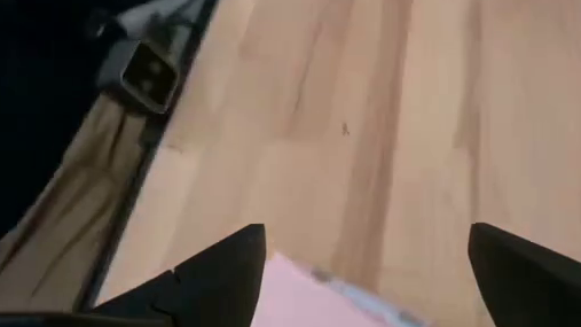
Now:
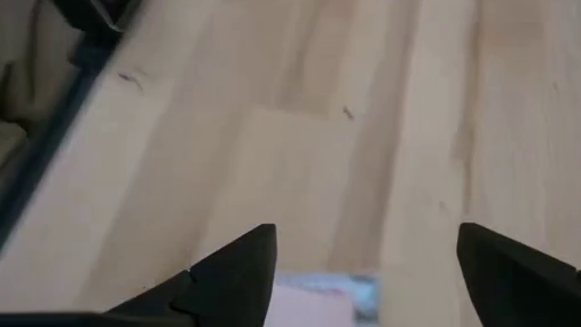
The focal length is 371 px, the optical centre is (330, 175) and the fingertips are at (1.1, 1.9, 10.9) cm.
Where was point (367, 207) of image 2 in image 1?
[368, 212]
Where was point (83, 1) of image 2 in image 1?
[133, 98]
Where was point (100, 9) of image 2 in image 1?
[144, 101]
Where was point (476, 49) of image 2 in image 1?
[478, 31]
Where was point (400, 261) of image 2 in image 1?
[406, 263]
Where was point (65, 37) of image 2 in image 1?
[137, 125]
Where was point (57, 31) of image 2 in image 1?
[132, 122]
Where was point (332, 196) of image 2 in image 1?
[335, 207]
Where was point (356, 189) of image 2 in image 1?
[356, 198]
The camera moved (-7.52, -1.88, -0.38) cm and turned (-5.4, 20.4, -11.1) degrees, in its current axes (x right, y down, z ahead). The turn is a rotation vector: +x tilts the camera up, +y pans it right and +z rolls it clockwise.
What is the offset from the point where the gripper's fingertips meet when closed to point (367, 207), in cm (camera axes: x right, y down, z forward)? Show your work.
In image 1: (368, 212)
Lens distortion: small
Without the rotation = (368, 212) rotated by (5.4, -20.4, 11.1) degrees = (230, 171)
Shift in x = 230 − 367 = -137 px
Pixels from centre = 230 − 330 = -100 px
Depth = (focal length × move right − pixels from centre × move ahead) ÷ shift = (371 × (-7.52) − (-100) × (-0.38)) ÷ (-137) = (-2789.92 − 38) ÷ (-137) = -2827.92 ÷ (-137) = 20.6 cm
Right of the camera = (x − centre x) × depth ÷ focal length = (367 − 330) × 20.6 ÷ 371 = 2.1 cm
Down from the camera = (y − centre y) × depth ÷ focal length = (207 − 175) × 20.6 ÷ 371 = 1.8 cm
Offset = (right, down, depth) − fingertips = (2.1, 1.8, 20.6) − (1.1, 1.9, 10.9) = (1.0, -0.1, 9.7) cm
Would closing now pinch that exact spot? no
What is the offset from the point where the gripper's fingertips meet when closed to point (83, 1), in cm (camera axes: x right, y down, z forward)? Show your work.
In image 1: (133, 98)
Lens distortion: small
Without the rotation = (133, 98) rotated by (5.4, -20.4, 11.1) degrees = (-66, -37)
Shift in x = -66 − 83 = -149 px
Pixels from centre = -66 − 330 = -396 px
Depth = (focal length × move right − pixels from centre × move ahead) ÷ shift = (371 × (-7.52) − (-396) × (-0.38)) ÷ (-149) = (-2789.92 − 150.48) ÷ (-149) = -2940.4 ÷ (-149) = 19.7 cm
Right of the camera ≈ -13.3 cm
Down from the camera ≈ -9.3 cm
Offset = (right, down, depth) − fingertips = (-13.3, -9.3, 19.7) − (1.1, 1.9, 10.9) = (-14.4, -11.2, 8.8) cm
Would closing now pinch that exact spot? no
